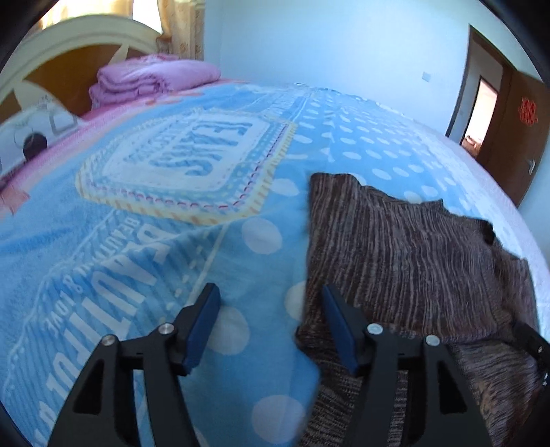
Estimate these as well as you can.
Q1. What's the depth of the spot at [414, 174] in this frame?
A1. ~28.2 cm

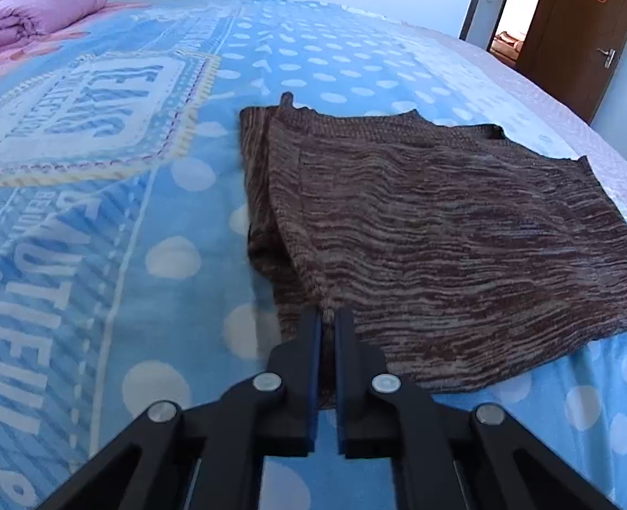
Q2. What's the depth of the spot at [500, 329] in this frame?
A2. ~15.7 cm

